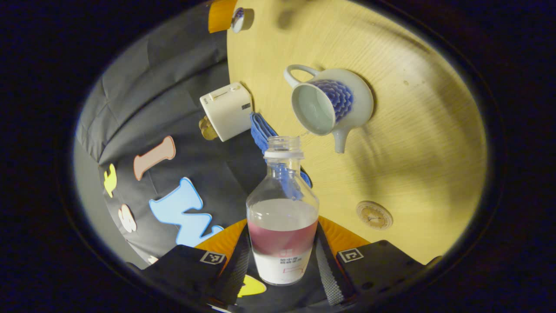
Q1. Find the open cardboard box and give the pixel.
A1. No open cardboard box in view.

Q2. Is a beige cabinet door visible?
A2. Nope.

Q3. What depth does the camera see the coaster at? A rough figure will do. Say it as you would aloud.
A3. Twenty-one centimetres.

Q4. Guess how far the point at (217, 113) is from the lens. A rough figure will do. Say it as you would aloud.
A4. Thirty-nine centimetres.

